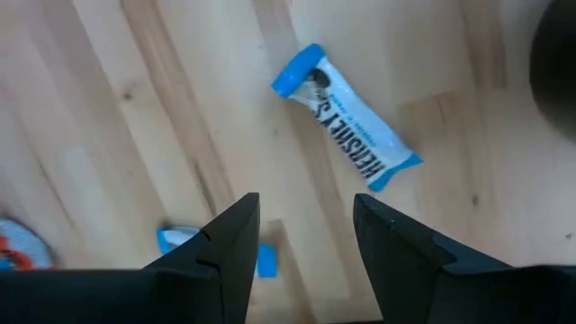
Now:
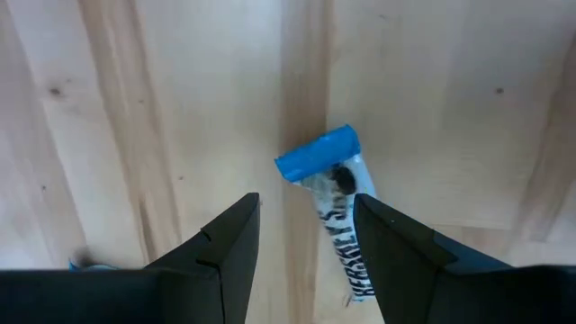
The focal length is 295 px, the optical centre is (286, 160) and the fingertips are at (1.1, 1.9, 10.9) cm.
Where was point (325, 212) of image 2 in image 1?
[316, 109]
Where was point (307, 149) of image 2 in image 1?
[289, 70]
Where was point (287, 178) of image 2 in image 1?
[283, 95]
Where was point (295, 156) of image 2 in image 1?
[283, 76]
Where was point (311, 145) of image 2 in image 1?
[291, 65]
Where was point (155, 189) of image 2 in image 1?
[202, 151]
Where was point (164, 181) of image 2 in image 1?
[207, 140]
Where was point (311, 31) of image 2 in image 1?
out of view
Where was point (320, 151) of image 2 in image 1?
[299, 68]
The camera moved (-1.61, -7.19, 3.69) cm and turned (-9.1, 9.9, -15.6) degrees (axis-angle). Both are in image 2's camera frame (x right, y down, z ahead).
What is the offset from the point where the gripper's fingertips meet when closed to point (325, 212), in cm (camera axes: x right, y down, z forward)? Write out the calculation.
Match in image 1: (316, 109)
Lens distortion: small
Corrected for the turn = (316, 109) rotated by (9.1, -9.9, 15.6) degrees = (285, 63)
Disparity in y = 63 - 212 = -149 px
Pixels from centre = 63 - 160 = -97 px
Depth = (focal length * move down - pixels from centre * move ahead) / disparity = (295 * (-7.19) - (-97) * 3.69) / (-149) = (-2121.05 - (-357.93)) / (-149) = -1763.12 / (-149) = 11.8 cm
Right of the camera = (x - centre x) * depth / focal length = (325 - 286) * 11.8 / 295 = 1.6 cm
Down from the camera = (y - centre y) * depth / focal length = (212 - 160) * 11.8 / 295 = 2.1 cm
From the fingertips = (right, down, depth) - fingertips = (1.6, 2.1, 11.8) - (1.1, 1.9, 10.9) = (0.5, 0.2, 0.9) cm
Between the fingers? maybe
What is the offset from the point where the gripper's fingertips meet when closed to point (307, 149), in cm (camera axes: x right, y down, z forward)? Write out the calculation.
Match in image 1: (289, 70)
Lens distortion: small
Corrected for the turn = (289, 70) rotated by (9.1, -9.9, 15.6) degrees = (269, 13)
Disparity in y = 13 - 149 = -136 px
Pixels from centre = 13 - 160 = -147 px
Depth = (focal length * move down - pixels from centre * move ahead) / disparity = (295 * (-7.19) - (-147) * 3.69) / (-136) = (-2121.05 - (-542.43)) / (-136) = -1578.62 / (-136) = 11.6 cm
Right of the camera = (x - centre x) * depth / focal length = (307 - 286) * 11.6 / 295 = 0.8 cm
Down from the camera = (y - centre y) * depth / focal length = (149 - 160) * 11.6 / 295 = -0.4 cm
From the fingertips = (right, down, depth) - fingertips = (0.8, -0.4, 11.6) - (1.1, 1.9, 10.9) = (-0.3, -2.3, 0.7) cm
Between the fingers? no
